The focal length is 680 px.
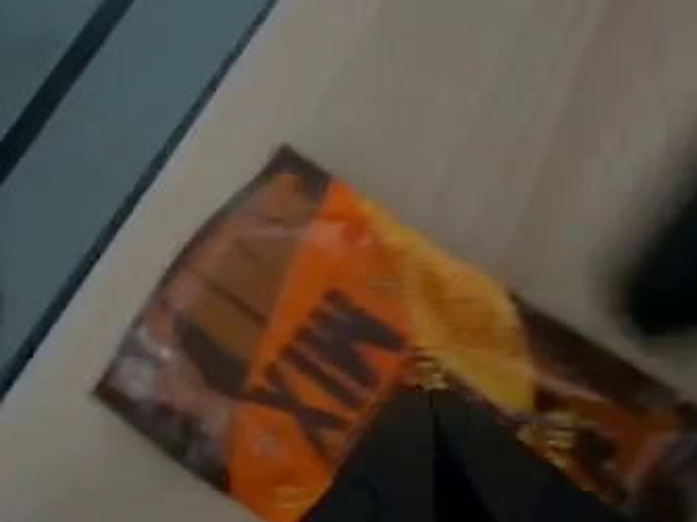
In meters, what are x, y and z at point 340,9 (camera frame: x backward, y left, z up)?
(-0.198, 0.002, 0.072)

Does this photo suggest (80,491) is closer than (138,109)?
Yes

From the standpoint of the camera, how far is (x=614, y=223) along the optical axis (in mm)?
157

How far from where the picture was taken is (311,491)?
13.9 centimetres

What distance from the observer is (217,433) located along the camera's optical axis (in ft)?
0.480

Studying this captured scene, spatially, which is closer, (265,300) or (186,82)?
(265,300)

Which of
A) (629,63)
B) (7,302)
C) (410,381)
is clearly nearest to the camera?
(410,381)

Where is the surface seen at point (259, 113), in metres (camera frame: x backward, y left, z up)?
(-0.190, 0.025, 0.040)

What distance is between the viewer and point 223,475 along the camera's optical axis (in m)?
0.145

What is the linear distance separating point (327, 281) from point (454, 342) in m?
0.033

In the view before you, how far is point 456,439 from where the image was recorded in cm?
8.3

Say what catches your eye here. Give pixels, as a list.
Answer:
- orange packet (398, 375)

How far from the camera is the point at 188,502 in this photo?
0.152m

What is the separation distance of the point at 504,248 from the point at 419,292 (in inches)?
0.97

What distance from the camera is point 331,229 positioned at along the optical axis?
16.5 centimetres

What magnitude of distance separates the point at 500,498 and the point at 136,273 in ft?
0.436

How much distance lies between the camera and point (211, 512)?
15.1 centimetres

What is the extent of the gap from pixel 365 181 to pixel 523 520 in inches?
4.77
